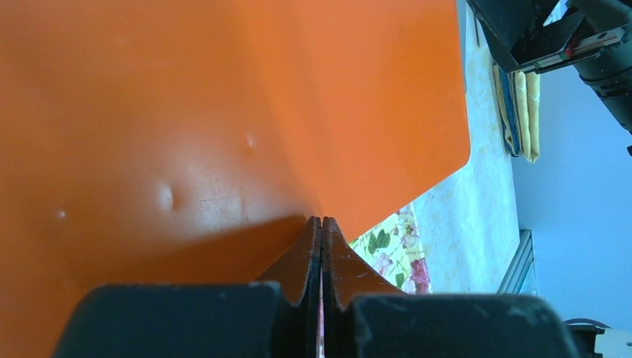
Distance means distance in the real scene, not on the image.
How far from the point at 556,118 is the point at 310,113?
27.12 inches

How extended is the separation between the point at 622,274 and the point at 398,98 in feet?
2.579

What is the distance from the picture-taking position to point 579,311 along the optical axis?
0.747 meters

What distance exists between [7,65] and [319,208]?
11.3 centimetres

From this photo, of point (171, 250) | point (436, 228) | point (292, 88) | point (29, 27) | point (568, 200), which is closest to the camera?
point (29, 27)

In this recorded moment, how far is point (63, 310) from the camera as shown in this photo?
0.325 feet

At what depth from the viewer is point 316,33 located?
0.151 m

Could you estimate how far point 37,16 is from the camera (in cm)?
9.3

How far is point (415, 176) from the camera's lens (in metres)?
0.202

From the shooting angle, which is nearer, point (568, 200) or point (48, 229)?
point (48, 229)

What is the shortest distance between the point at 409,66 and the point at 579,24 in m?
0.180

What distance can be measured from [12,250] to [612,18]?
33.5 cm

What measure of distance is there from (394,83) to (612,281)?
805 mm

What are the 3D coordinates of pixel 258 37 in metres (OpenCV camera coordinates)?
(-0.022, -0.055, 0.133)

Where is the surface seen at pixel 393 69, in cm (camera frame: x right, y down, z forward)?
(4.2, -6.0, 18.4)

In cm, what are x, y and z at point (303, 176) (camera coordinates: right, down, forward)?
(-0.5, -0.1, 14.9)

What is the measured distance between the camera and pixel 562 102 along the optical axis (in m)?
0.630

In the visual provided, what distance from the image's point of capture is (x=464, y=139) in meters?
0.235

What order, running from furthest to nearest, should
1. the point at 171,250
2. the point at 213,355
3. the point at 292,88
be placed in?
1. the point at 292,88
2. the point at 171,250
3. the point at 213,355

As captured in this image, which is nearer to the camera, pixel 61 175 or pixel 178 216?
pixel 61 175

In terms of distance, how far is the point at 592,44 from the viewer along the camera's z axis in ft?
0.835

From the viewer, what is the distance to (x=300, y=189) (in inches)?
5.82

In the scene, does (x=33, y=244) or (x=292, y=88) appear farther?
(x=292, y=88)
